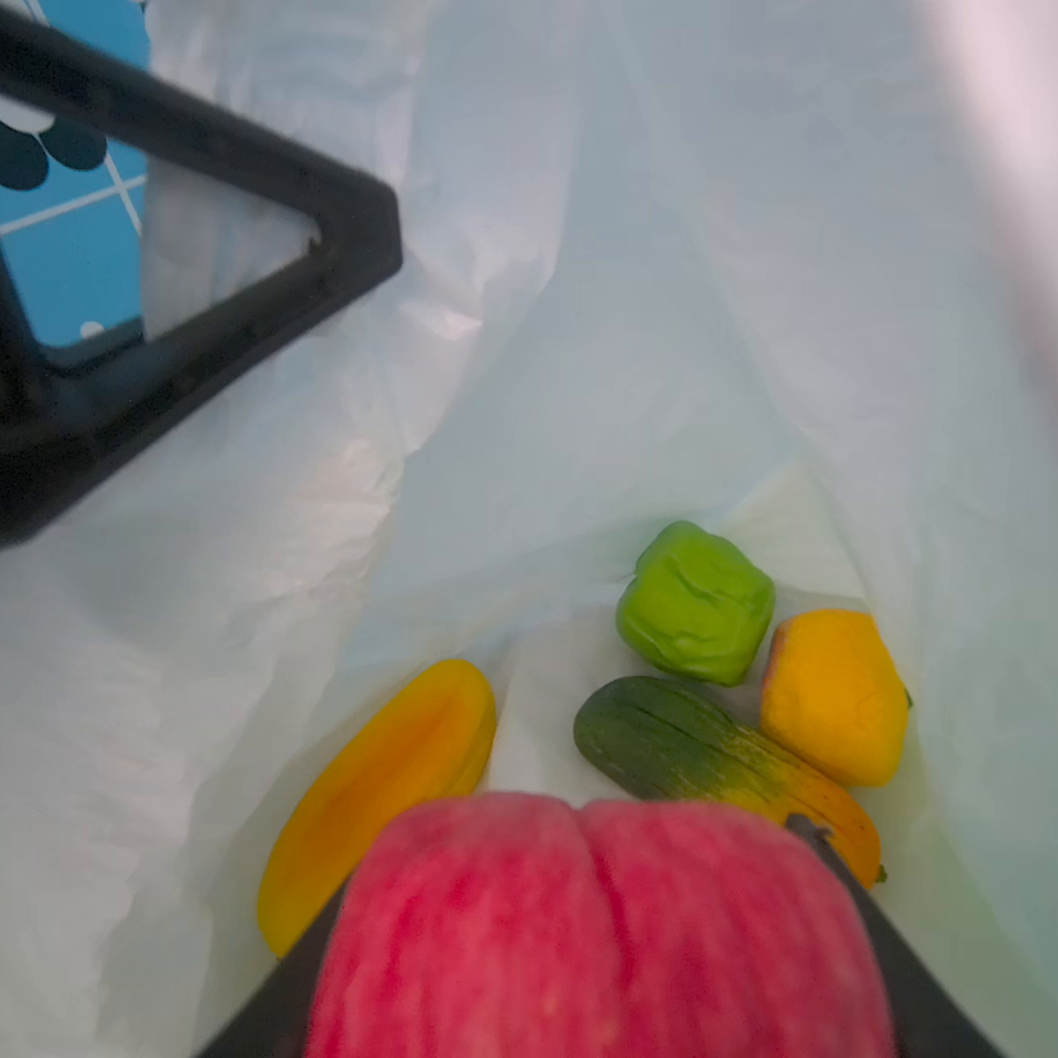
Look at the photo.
**Question:** Which fits the blank to make this false, farther from or closer to: 'the green fruit seen at (696, 604) is ___ the camera than the red fruit seen at (601, 962)'?
**Answer:** closer to

**Question:** With two side-by-side cameras at this spot, which would have the smaller pixel offset between views: the red fruit seen at (601, 962) or the green fruit seen at (696, 604)?
**Answer:** the green fruit

